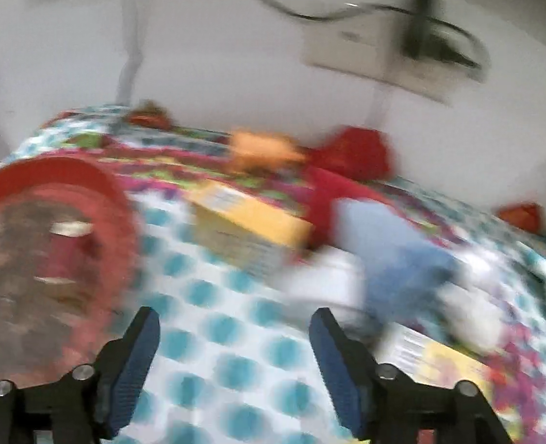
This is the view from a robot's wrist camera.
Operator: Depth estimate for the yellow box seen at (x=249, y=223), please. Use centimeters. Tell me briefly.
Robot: The distance between the lens and the yellow box seen at (x=249, y=223) is 21.1 centimeters.
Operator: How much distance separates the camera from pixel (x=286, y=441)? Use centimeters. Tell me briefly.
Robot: Pixel (x=286, y=441) has a depth from the camera of 14.7 centimeters.
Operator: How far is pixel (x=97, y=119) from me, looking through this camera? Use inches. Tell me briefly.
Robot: Pixel (x=97, y=119) has a depth from the camera of 15.0 inches.
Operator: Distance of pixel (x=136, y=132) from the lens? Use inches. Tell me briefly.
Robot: Pixel (x=136, y=132) lies at roughly 15.6 inches from the camera.
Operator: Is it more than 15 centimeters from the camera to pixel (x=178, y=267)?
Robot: Yes.
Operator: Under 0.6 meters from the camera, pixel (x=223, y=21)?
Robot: Yes.
